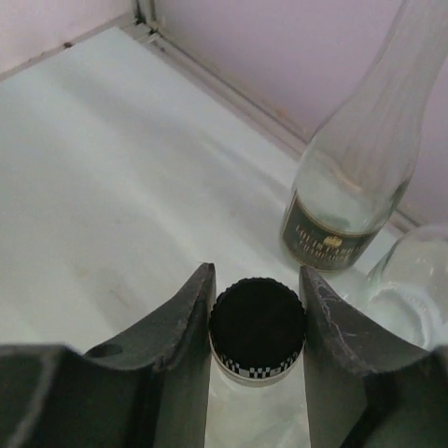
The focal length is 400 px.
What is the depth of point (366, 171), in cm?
26.1
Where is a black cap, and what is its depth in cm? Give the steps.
Position in the image: (258, 316)
Endpoints: (257, 278), (257, 382)
Size in the image = 382 - 278 = 104 px
True size ≈ 2.9 cm
Depth = focal length · true size / size in the image = 400 · 2.9 / 104 = 11.2 cm
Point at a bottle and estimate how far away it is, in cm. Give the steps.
Position in the image: (362, 151)
Endpoints: (340, 108), (418, 147)
Size in the image = √((418 - 340)² + (147 - 108)²) = 87 px
True size ≈ 5.5 cm
Depth = focal length · true size / size in the image = 400 · 5.5 / 87 = 25.3 cm
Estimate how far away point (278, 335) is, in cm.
11.2
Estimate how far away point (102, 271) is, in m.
0.380
